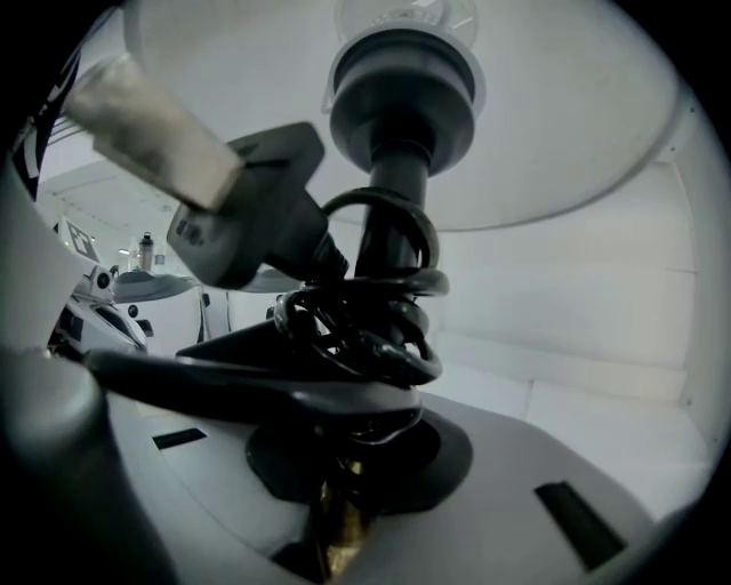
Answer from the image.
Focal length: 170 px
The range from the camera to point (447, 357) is 45.3 cm.
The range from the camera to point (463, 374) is 40.2 cm.
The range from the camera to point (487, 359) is 36.5 cm.
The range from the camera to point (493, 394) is 31.6 cm.
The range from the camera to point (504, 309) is 34.7 cm.
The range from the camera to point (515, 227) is 31.5 cm.
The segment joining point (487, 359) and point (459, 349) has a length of 7.9 cm.
